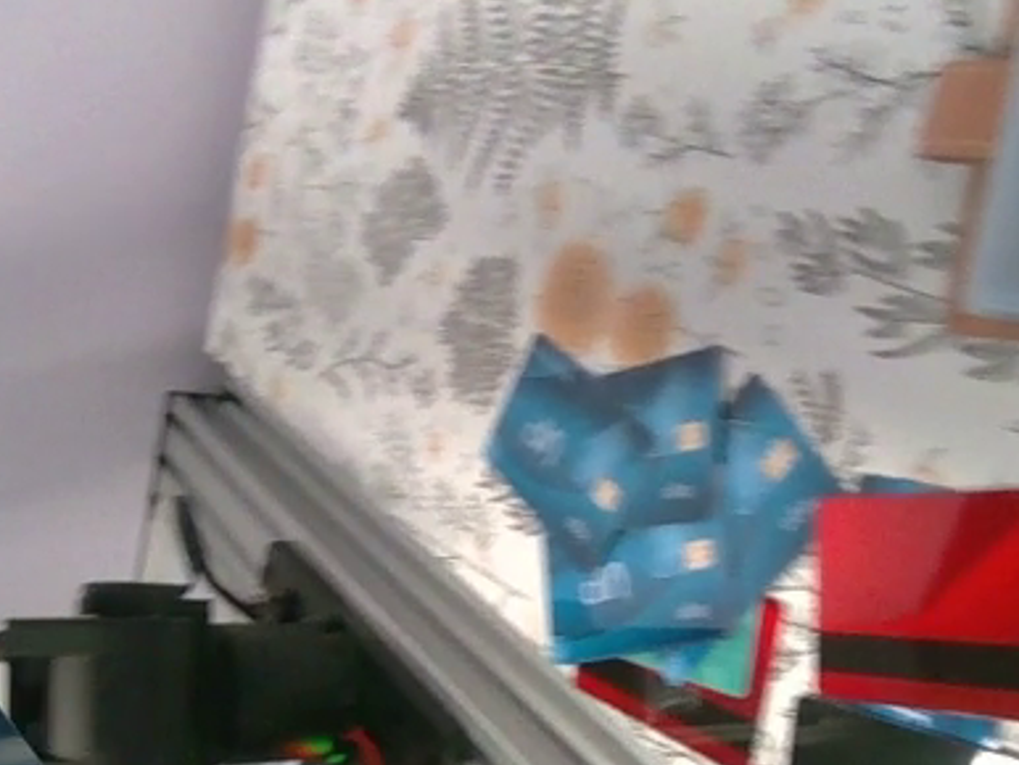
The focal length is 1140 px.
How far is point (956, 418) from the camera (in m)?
0.28
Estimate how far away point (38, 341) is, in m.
0.69
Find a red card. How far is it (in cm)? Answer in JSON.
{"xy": [980, 581], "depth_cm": 27.0}
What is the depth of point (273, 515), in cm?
61.3
